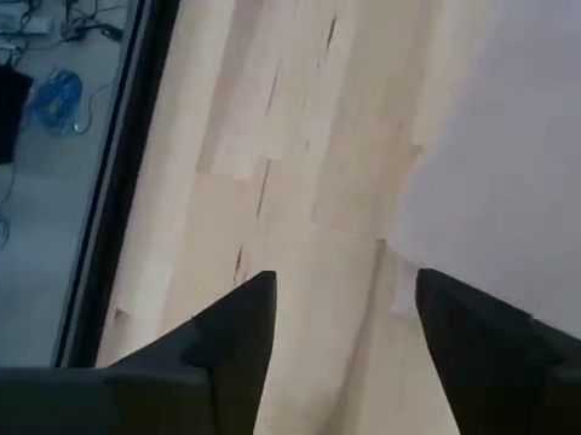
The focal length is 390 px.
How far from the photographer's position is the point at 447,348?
0.086 meters

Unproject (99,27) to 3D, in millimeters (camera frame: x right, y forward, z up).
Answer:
(-816, 1732, 819)

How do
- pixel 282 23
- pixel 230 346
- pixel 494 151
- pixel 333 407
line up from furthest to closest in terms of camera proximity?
pixel 282 23, pixel 333 407, pixel 494 151, pixel 230 346

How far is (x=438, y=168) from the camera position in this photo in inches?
6.69

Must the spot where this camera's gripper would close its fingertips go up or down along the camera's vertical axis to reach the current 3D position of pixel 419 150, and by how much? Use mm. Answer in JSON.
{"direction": "up", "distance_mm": 51}

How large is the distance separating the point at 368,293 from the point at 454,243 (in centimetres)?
4.5

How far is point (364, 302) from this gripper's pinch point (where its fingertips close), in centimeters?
7.7

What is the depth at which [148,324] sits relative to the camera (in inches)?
10.06

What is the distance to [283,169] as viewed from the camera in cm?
21.3

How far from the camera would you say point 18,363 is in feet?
5.915

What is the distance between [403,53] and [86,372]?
0.190 m

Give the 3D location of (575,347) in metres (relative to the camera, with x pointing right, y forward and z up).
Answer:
(0.047, 0.061, -0.021)

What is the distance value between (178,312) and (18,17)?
250.9cm

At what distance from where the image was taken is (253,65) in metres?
0.233

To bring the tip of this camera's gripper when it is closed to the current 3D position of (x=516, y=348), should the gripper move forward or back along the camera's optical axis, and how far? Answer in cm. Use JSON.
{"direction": "back", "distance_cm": 4.7}

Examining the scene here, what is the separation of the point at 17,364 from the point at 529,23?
2239 mm

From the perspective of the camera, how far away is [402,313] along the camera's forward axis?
17.1cm

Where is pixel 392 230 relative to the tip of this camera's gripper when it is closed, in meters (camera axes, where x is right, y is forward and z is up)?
(0.030, 0.069, 0.014)

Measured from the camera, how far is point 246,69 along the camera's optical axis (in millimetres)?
236

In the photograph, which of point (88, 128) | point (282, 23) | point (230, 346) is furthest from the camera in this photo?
point (88, 128)

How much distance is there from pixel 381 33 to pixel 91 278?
0.235m

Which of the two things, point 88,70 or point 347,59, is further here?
point 88,70

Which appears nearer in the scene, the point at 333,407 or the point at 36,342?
the point at 333,407

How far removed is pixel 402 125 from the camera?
181 mm

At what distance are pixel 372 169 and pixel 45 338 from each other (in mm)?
1958

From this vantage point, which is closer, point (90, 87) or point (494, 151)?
point (494, 151)

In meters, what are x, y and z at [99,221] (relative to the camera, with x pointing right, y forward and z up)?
(-0.127, 0.268, -0.003)
